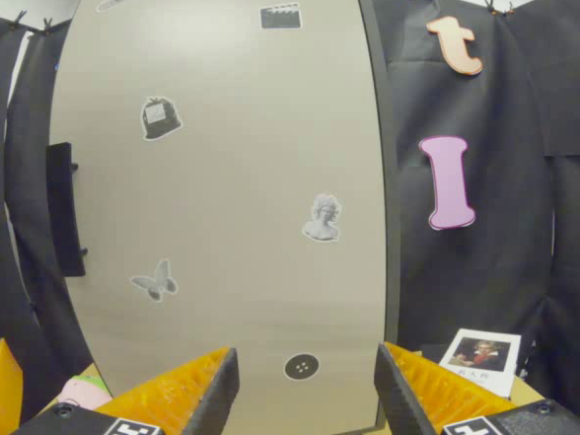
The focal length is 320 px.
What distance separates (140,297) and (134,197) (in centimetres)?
10.5

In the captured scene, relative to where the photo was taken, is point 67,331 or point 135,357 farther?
point 67,331

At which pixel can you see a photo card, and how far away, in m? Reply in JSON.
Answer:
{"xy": [483, 359], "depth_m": 0.533}

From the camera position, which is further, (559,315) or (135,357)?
(559,315)

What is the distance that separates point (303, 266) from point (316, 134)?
0.449 feet

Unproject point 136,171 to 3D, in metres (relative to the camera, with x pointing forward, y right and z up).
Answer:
(0.265, -0.136, 0.050)

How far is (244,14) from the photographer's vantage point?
0.872 ft

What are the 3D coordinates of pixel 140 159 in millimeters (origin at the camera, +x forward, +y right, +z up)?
(265, -132, 62)

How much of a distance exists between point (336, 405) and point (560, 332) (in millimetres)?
1145

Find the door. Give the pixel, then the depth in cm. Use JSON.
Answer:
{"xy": [229, 192], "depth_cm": 27.9}

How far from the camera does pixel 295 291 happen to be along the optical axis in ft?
0.97

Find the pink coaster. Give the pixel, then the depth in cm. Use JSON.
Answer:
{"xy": [85, 392], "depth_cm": 49.7}

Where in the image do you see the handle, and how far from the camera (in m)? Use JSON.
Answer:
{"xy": [64, 207], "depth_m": 0.238}

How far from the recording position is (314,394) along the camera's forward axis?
31.1cm

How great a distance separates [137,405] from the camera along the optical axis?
8.1 cm

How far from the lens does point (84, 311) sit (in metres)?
0.26

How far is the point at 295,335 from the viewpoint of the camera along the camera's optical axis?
0.982 feet

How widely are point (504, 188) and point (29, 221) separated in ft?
5.00

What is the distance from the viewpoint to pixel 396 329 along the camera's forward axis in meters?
0.31

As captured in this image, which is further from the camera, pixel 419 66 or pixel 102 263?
pixel 419 66

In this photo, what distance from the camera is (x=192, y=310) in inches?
11.12
